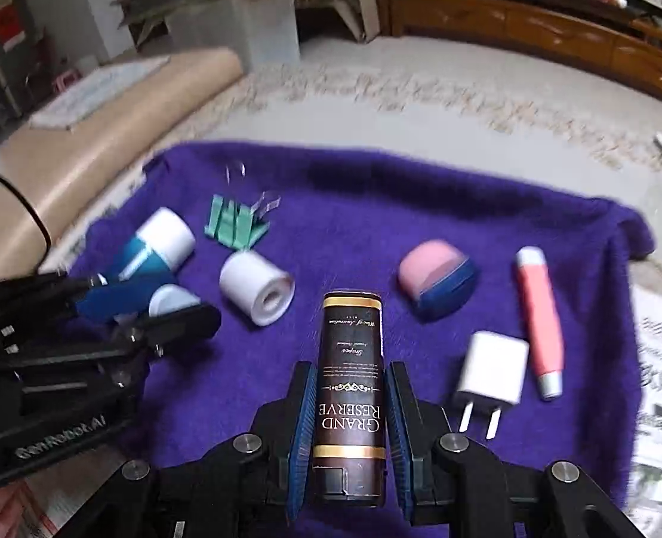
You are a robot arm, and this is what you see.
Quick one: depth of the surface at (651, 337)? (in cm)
15.1 cm

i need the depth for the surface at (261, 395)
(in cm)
16.8 cm

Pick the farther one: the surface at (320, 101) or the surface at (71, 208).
the surface at (320, 101)

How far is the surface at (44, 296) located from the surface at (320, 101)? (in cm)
31.8 cm

